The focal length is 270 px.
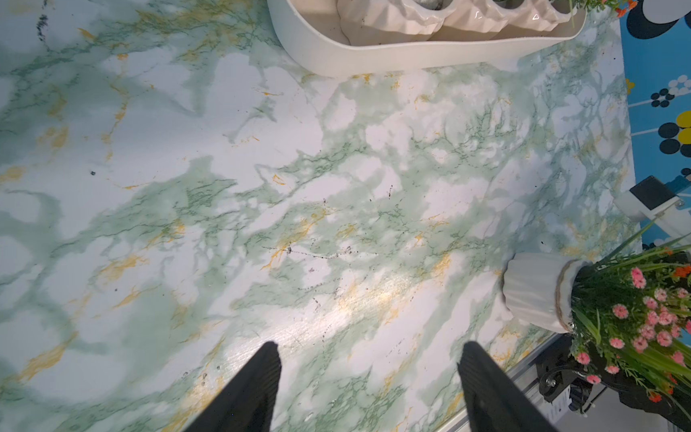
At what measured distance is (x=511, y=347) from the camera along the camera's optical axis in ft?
1.266

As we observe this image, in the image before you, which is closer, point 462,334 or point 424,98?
point 424,98

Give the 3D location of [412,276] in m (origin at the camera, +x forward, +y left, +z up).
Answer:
(0.314, -0.080, -0.066)

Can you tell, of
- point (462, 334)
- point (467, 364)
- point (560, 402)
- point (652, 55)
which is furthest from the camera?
point (652, 55)

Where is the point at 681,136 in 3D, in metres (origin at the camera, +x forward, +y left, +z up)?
(0.464, -0.644, 0.141)

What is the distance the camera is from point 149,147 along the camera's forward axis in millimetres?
215

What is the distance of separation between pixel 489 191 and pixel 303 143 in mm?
255

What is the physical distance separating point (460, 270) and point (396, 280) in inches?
3.80

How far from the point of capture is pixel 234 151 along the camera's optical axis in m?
0.237

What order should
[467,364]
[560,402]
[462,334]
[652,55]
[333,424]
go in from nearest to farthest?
1. [467,364]
2. [333,424]
3. [462,334]
4. [560,402]
5. [652,55]

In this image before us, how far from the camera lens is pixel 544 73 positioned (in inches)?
15.14

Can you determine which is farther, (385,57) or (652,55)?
(652,55)

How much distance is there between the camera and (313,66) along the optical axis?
0.230 meters

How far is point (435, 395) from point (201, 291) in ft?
0.962

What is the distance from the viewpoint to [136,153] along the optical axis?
0.696ft

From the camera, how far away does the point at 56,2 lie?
0.190 m

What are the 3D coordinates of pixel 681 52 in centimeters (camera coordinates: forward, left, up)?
(43.3, -61.3, 27.7)

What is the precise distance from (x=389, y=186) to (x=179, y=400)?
0.257 m

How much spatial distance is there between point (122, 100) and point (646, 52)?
826mm

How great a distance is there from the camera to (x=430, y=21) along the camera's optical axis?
0.681 feet

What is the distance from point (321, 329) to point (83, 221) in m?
0.205

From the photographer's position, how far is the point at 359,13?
0.740 feet
